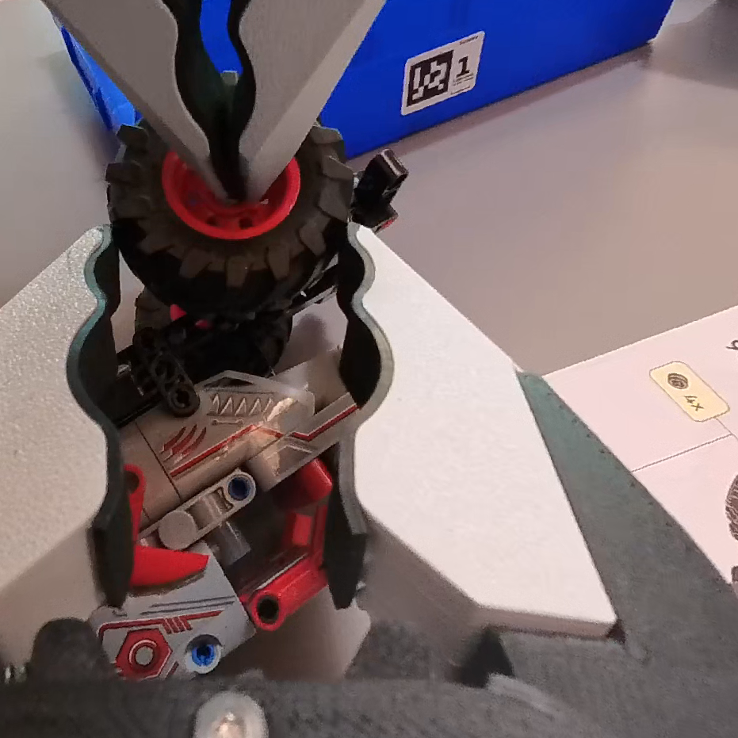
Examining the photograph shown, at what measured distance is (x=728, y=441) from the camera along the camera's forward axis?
0.224m

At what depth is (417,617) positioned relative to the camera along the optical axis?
74 mm

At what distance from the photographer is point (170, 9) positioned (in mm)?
87

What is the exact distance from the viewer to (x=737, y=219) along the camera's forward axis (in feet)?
0.926

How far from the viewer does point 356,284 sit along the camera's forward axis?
121mm

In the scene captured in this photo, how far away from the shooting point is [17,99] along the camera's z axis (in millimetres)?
342

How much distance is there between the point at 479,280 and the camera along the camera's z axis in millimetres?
263

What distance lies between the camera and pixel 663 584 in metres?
0.076
